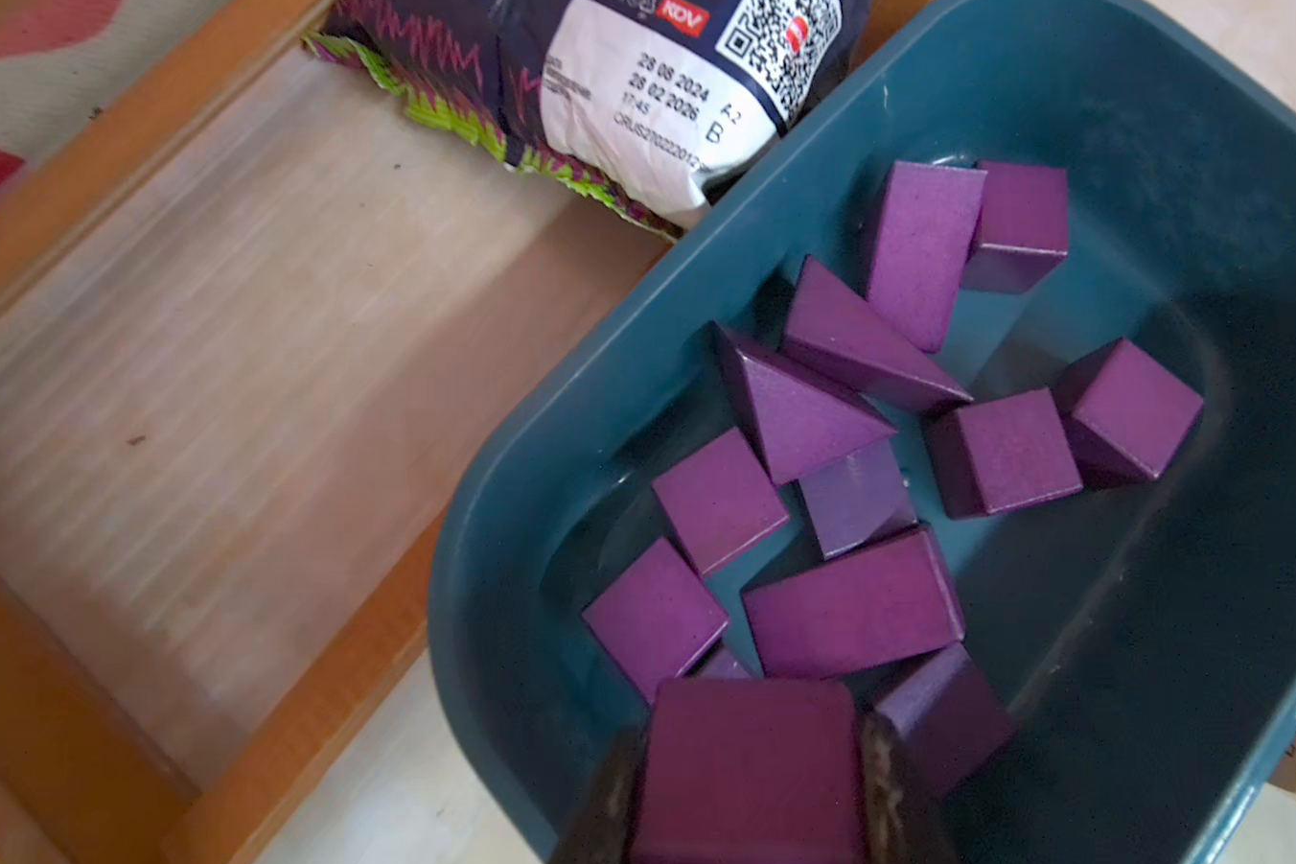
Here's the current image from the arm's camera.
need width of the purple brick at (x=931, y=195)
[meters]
Something like 0.029 meters.

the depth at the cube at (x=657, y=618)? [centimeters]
It's 17.0 centimeters away.

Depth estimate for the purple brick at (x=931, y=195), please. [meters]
It's about 0.194 meters away.

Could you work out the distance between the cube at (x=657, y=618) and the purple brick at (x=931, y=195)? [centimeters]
approx 13.9 centimeters

